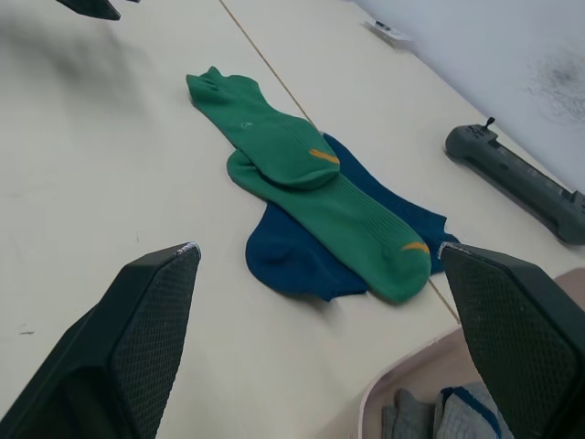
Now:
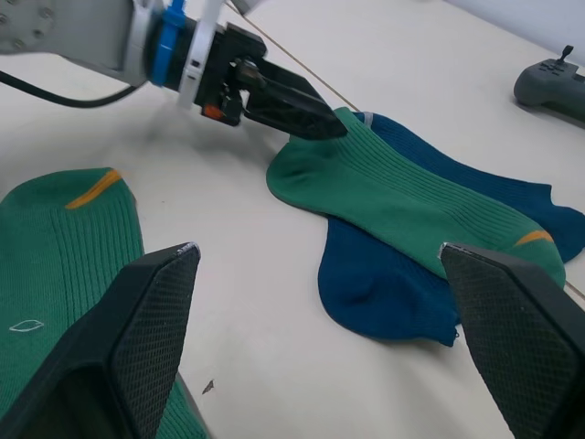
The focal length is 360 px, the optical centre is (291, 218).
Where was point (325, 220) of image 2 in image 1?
[265, 204]
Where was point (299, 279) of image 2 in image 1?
[233, 240]
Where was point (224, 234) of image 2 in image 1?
[183, 196]
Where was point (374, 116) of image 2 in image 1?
[324, 135]
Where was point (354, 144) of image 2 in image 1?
[302, 152]
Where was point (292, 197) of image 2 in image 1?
[243, 181]
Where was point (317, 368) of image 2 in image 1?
[231, 300]
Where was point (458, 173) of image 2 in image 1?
[379, 193]
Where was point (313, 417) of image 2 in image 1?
[219, 329]
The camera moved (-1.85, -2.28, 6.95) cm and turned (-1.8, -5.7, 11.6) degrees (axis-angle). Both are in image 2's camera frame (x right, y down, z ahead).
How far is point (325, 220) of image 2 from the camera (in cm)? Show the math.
Same point in image 1: (265, 204)
Lens distortion: small
Corrected for the turn = (265, 204) rotated by (1.8, 5.7, -11.6) degrees = (297, 195)
Shift in x = 297 - 325 = -28 px
Pixels from centre = 297 - 291 = 6 px
Depth = (focal length × move right - pixels from centre × move ahead) / shift = (360 × (-1.85) - 6 × 6.95) / (-28) = (-666 - 41.7) / (-28) = -707.7 / (-28) = 25.3 cm
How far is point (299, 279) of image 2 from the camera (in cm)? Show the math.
Same point in image 1: (233, 240)
Lens distortion: small
Corrected for the turn = (233, 240) rotated by (1.8, 5.7, -11.6) degrees = (273, 236)
Shift in y = 236 - 279 = -43 px
Pixels from centre = 236 - 218 = 18 px
Depth = (focal length × move down - pixels from centre × move ahead) / shift = (360 × (-2.28) - 18 × 6.95) / (-43) = (-820.8 - 125.1) / (-43) = -945.9 / (-43) = 22.0 cm
